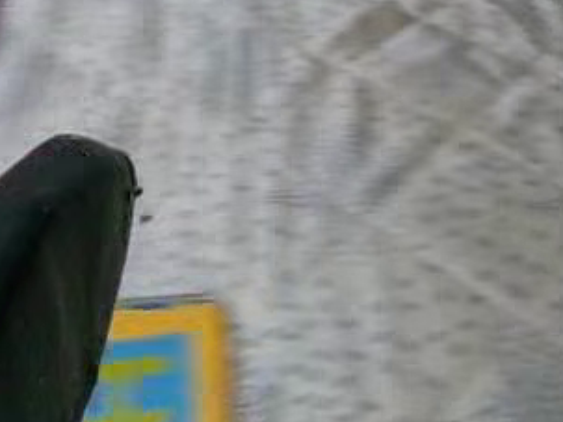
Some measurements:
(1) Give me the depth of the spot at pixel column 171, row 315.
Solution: 38cm
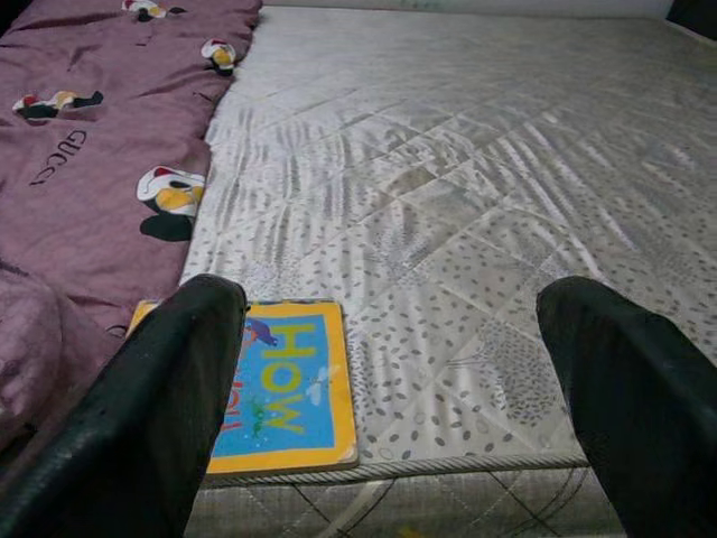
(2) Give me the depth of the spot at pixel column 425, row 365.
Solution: 40cm
